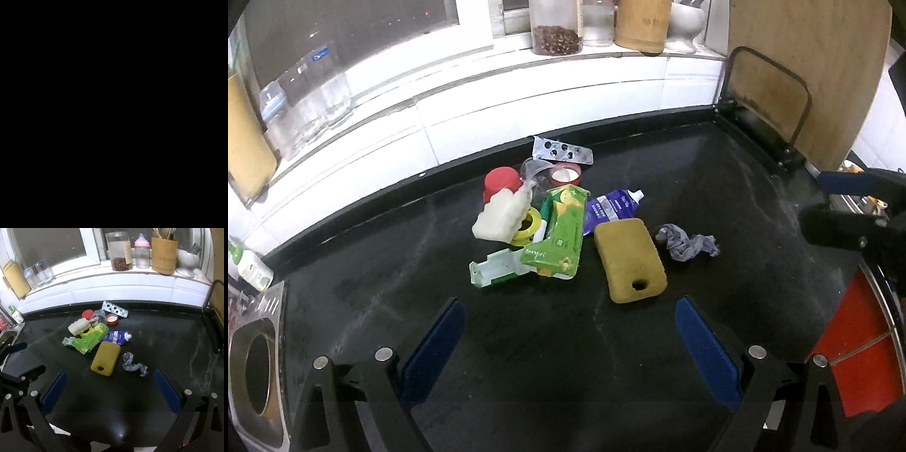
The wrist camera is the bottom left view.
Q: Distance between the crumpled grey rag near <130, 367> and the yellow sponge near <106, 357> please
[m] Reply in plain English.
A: ~0.079m
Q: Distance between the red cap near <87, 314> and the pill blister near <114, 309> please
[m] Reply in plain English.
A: ~0.115m
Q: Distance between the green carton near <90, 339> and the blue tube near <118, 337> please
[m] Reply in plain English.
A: ~0.098m
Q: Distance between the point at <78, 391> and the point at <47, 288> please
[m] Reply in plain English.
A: ~0.493m
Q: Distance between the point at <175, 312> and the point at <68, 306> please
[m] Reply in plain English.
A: ~0.529m
